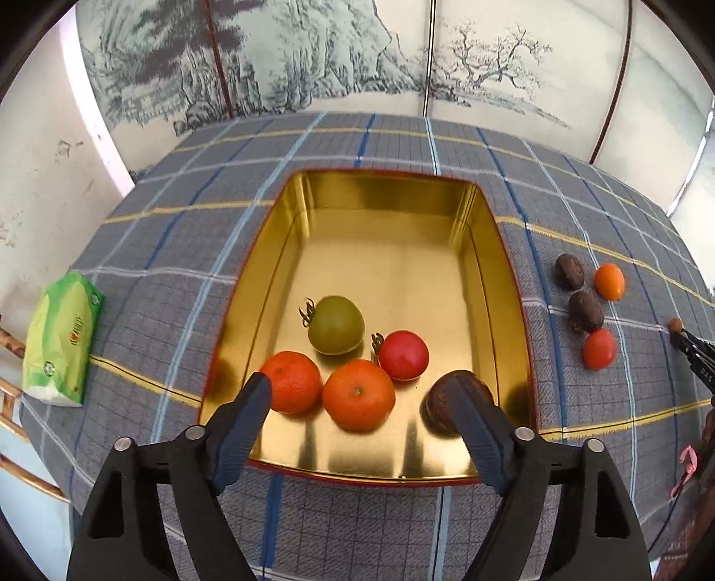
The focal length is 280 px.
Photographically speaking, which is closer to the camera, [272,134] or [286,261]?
[286,261]

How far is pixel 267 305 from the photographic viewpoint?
8.17 inches

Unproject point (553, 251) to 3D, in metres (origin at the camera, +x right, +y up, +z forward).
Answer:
(0.214, 0.057, 0.243)

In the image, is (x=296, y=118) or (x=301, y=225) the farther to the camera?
(x=296, y=118)

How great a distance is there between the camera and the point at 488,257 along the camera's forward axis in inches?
8.04

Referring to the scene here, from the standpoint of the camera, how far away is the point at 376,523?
12.5 cm

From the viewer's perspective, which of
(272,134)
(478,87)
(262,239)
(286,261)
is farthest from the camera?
(478,87)

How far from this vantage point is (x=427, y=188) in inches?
9.28

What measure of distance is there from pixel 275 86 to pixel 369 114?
266mm

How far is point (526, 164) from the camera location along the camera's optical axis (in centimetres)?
35.6

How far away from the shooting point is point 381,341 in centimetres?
17.5

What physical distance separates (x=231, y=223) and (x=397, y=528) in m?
0.310

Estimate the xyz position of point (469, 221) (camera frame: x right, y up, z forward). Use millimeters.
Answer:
(109, 80, 245)

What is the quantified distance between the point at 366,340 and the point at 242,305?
0.289 ft

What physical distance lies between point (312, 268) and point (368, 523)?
0.643ft

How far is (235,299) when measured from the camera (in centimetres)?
15.5

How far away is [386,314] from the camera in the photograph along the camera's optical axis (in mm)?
204

